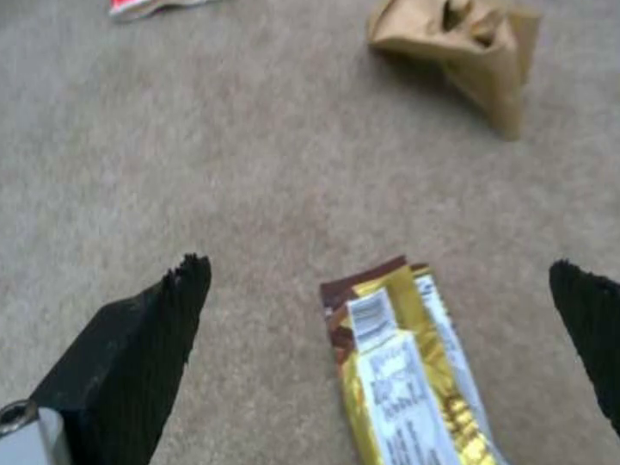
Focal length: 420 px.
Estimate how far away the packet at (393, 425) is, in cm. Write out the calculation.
Real size ≈ 5.9 cm
Endpoints: (355, 440), (463, 398)
Size in the image = √((463 - 355)² + (440 - 398)²) = 116 px
Distance = focal length · real size / size in the image = 420 · 5.9 / 116 = 21.4 cm
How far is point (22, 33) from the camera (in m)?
0.480
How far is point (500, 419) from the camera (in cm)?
23.8
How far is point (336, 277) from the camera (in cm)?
29.2
